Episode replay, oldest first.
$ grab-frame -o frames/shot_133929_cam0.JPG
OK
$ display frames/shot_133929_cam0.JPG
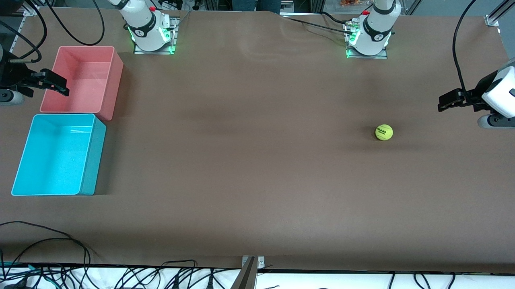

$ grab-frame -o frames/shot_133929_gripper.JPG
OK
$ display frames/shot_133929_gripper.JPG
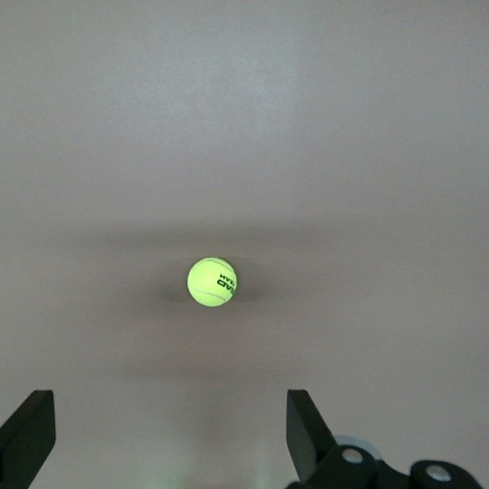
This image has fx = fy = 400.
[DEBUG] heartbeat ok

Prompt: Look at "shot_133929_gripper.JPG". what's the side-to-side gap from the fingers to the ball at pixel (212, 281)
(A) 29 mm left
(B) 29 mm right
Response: B

